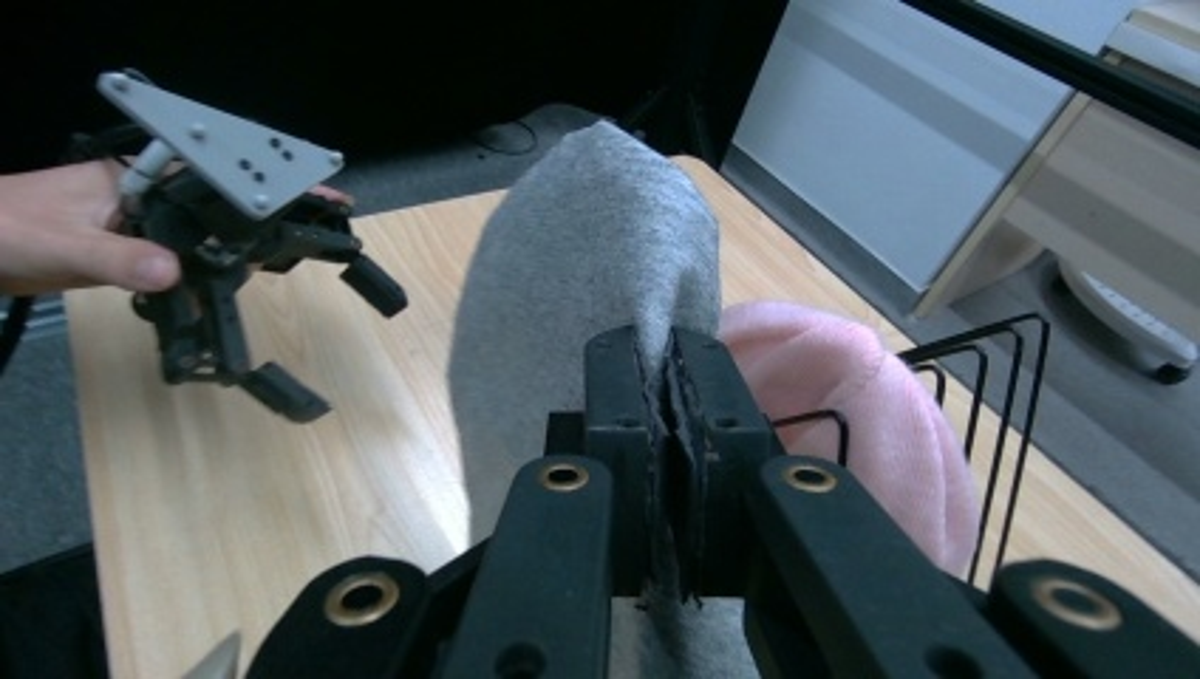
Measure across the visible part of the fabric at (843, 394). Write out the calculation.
True size ~ 12.1 cm
Endpoints: (741, 304), (977, 511)
Apparent size = sqrt((977 - 741)**2 + (511 - 304)**2) = 314 px
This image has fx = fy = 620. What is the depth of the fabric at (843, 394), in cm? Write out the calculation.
Depth = focal length * true size / apparent size = 620 * 12.1 / 314 = 23.9 cm
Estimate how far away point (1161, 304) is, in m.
1.13
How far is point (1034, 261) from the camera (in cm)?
180.5
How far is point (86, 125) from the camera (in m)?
1.15
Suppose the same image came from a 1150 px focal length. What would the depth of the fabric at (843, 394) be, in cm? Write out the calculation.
Depth = focal length * true size / apparent size = 1150 * 12.1 / 314 = 44.3 cm
